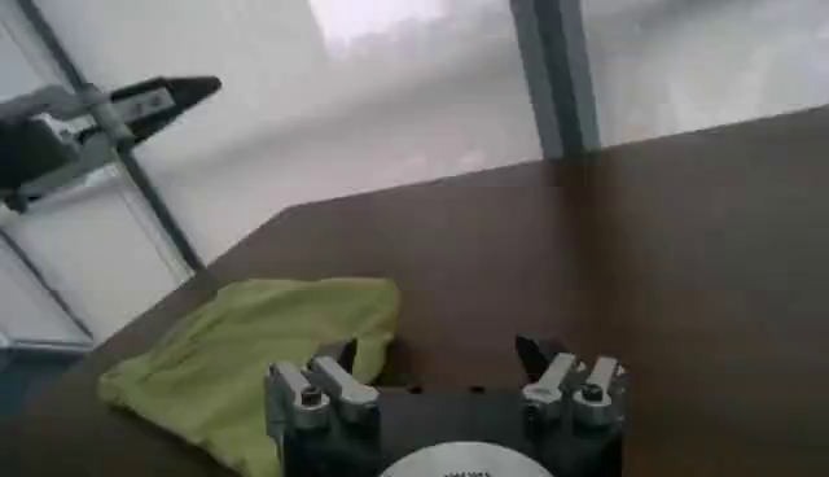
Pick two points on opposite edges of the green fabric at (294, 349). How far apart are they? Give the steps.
Physical size ≈ 20.7 cm
Opposite edges: (178, 433), (389, 281)
Apparent size = sqrt((389 - 178)^2 + (433 - 281)^2) = 260 px
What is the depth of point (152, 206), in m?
1.238
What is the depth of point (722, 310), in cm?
23.9
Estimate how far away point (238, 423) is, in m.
0.310
